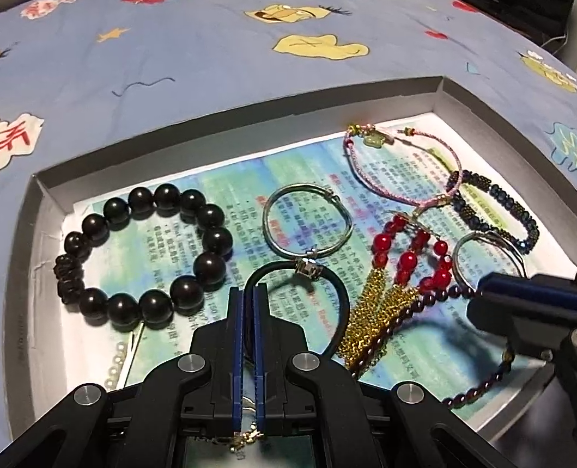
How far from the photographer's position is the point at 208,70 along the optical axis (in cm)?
26.8

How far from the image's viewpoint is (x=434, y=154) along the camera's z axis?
0.21 meters

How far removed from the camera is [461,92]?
8.45 inches

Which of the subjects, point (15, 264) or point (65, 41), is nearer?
point (15, 264)

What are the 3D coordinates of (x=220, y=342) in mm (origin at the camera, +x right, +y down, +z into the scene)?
(-19, 31, 91)

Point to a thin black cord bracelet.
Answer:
[339, 290]

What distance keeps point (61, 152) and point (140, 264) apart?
0.12m

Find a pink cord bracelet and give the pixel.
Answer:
(402,166)

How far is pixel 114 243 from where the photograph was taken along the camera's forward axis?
0.15 m

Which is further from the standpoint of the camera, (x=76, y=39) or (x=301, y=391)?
(x=76, y=39)

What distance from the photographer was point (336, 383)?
0.241ft

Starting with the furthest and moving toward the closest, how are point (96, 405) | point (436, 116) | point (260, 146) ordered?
point (436, 116) > point (260, 146) > point (96, 405)

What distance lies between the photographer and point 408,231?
174 millimetres

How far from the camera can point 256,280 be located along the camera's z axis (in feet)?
0.49

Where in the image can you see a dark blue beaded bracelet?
[504, 200]

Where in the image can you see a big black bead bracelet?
[146,258]

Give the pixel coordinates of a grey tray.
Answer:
(32,247)

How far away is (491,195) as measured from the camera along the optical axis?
7.60 inches

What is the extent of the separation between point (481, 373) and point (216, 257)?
0.13 meters

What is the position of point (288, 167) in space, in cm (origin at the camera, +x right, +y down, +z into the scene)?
(0.0, -3.9, 19.6)

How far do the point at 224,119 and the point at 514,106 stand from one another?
0.31m

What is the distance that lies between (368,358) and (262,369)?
6.4 centimetres

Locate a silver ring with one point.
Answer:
[307, 223]
